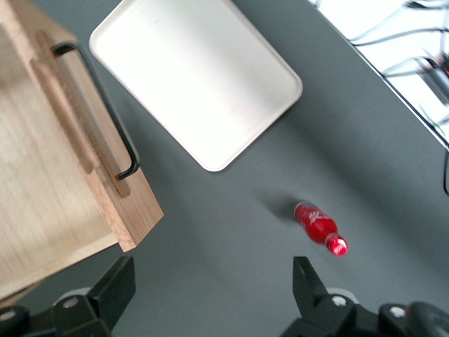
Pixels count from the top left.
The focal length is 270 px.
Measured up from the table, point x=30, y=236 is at 20 cm.
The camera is 58 cm above the table.
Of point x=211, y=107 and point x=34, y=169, point x=211, y=107 is lower.
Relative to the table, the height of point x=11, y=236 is 20 cm.
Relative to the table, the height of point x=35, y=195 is 20 cm.
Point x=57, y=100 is 29 cm above the table.
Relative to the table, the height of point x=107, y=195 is 30 cm.
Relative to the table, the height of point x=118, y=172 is 26 cm.
